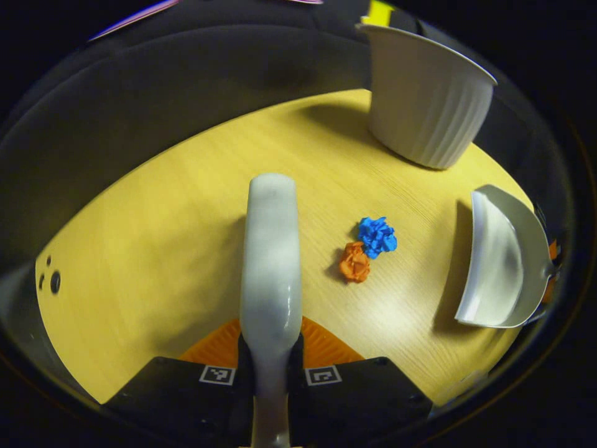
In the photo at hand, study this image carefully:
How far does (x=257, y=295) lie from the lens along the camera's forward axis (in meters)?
0.103

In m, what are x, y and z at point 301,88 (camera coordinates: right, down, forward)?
(0.021, -0.337, 0.345)

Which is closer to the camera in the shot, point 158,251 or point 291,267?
point 291,267

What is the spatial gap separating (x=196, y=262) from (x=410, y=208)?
24.8 centimetres

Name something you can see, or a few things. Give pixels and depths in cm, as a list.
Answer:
- desk (149, 261): 17.8 cm
- orange scrap (354, 262): 16.5 cm
- broom (271, 249): 11.7 cm

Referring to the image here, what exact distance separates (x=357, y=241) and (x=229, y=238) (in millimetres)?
129

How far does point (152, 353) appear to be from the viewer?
0.120 metres

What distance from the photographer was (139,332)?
0.130m

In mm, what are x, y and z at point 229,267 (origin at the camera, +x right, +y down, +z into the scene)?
(-65, 47, 177)

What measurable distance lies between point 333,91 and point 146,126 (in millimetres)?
431

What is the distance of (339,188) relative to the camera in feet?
0.744

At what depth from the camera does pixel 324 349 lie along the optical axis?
9.1 centimetres

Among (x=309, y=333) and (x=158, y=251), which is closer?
(x=309, y=333)

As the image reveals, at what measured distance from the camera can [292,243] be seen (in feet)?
0.408

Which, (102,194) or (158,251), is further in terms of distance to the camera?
(102,194)

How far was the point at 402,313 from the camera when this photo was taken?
0.151 meters

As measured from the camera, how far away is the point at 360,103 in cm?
36.1

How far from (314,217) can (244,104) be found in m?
0.308
